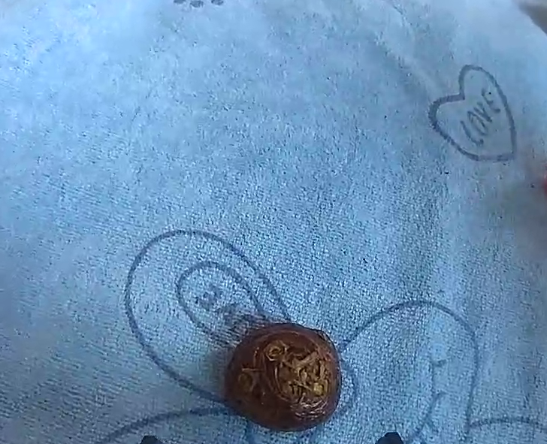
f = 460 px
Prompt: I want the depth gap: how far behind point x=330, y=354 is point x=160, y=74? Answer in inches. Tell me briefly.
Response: Measured from the camera, point x=160, y=74 sits behind point x=330, y=354 by 2.9 inches.

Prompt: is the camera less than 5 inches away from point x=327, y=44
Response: No.

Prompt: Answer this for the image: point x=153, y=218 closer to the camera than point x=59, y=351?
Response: No.

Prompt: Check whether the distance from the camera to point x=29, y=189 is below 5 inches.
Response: No.

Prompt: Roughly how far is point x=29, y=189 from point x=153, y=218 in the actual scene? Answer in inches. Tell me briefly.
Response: distance from point x=29, y=189 to point x=153, y=218 is roughly 2.2 inches

